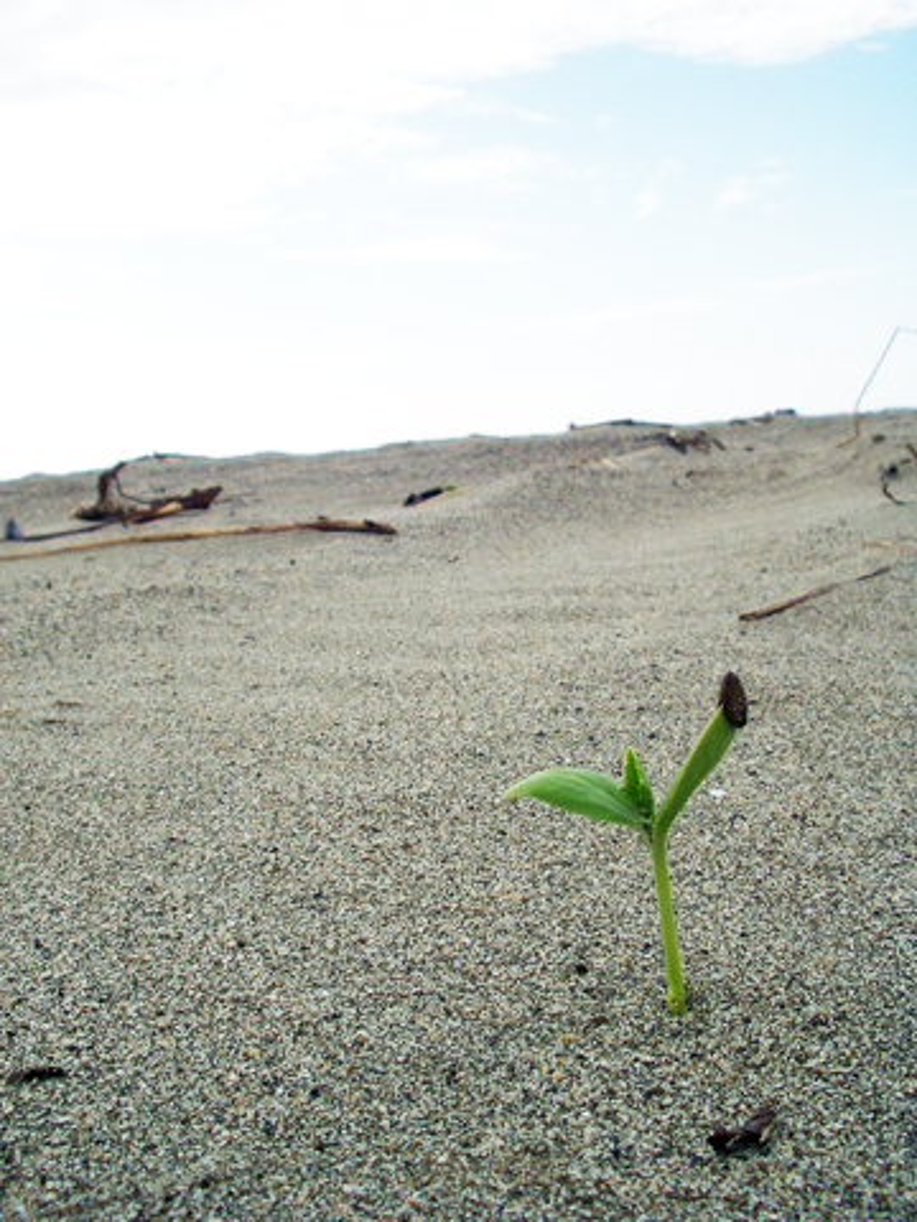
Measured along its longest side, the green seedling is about 0.097m.
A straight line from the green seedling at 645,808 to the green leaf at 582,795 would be 0.022m long.
